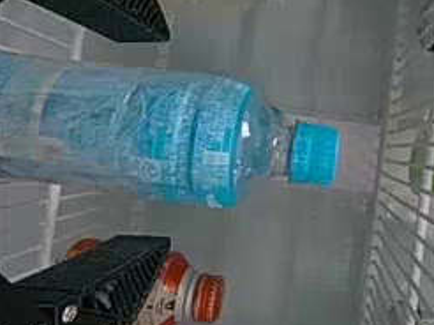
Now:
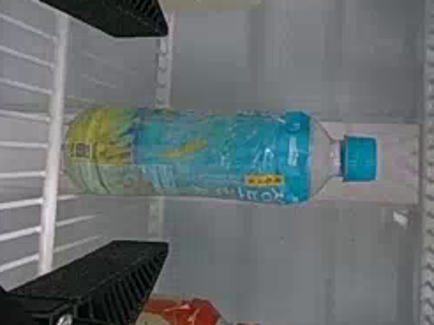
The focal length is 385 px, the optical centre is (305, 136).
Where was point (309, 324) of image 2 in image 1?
[270, 289]
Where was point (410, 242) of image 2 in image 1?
[364, 227]
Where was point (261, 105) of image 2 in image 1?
hidden
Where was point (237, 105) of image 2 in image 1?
hidden
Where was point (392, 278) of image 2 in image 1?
[346, 256]
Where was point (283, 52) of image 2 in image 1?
[269, 50]
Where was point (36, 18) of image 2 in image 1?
hidden
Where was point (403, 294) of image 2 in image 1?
[354, 270]
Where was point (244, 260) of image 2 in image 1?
[219, 229]
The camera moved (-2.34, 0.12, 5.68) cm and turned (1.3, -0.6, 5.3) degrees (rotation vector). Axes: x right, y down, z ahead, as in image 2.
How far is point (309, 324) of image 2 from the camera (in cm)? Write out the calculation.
Same point in image 1: (270, 289)
Lens distortion: small
With the camera's turn undone = (270, 289) rotated by (-1.3, 0.6, -5.3) degrees = (289, 302)
Disparity in y = 302 - 324 = -22 px
Pixels from centre = 302 - 136 = 166 px
Depth = (focal length × move down - pixels from centre × move ahead) / disparity = (385 × 0.12 - 166 × 5.68) / (-22) = (46.2 - 942.88) / (-22) = -896.68 / (-22) = 40.8 cm
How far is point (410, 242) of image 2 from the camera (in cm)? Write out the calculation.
Same point in image 1: (364, 227)
Lens distortion: small
With the camera's turn undone = (364, 227) rotated by (-1.3, 0.6, -5.3) degrees = (377, 230)
Disparity in x = 377 - 410 = -33 px
Pixels from centre = 377 - 305 = 72 px
Depth = (focal length × move right - pixels from centre × move ahead) / disparity = (385 × (-2.34) - 72 × 5.68) / (-33) = (-900.9 - 408.96) / (-33) = -1309.86 / (-33) = 39.7 cm
